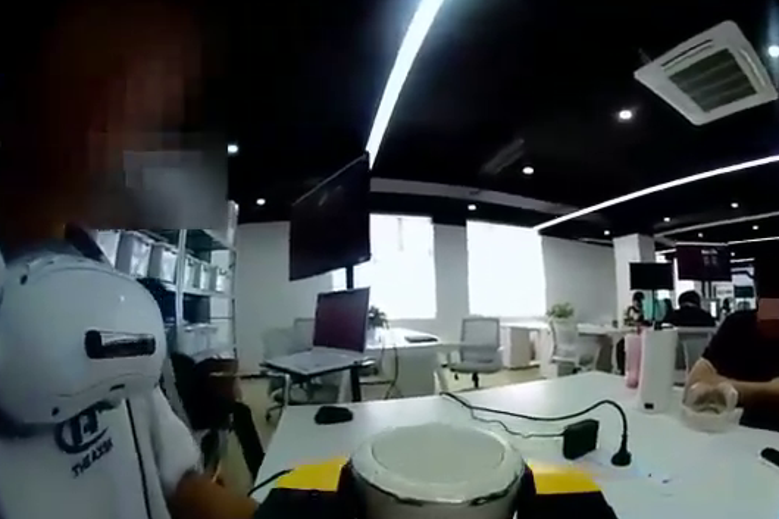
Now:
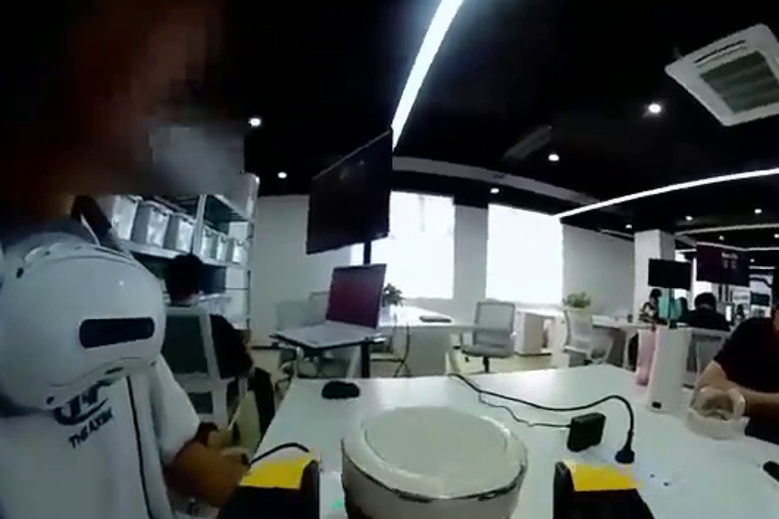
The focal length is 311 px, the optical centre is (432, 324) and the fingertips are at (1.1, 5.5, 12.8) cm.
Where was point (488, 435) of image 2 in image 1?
[486, 445]
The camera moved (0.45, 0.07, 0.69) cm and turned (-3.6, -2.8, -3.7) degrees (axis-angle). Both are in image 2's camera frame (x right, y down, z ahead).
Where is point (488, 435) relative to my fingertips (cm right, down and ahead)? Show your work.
Match in image 1: (486, 445)
Lens distortion: small
Corrected for the turn = (486, 445) rotated by (3.6, 2.8, 3.7) degrees = (493, 428)
Parallax in y = 428 - 435 = -7 px, too small to triangulate
Depth ≈ 10.3 cm
Right of the camera ≈ 2.0 cm
Down from the camera ≈ 3.9 cm
Offset = (right, down, depth) - fingertips = (2.0, 3.9, 10.3) - (1.1, 5.5, 12.8) = (0.9, -1.6, -2.5) cm
Is that point where the fingertips would close? maybe
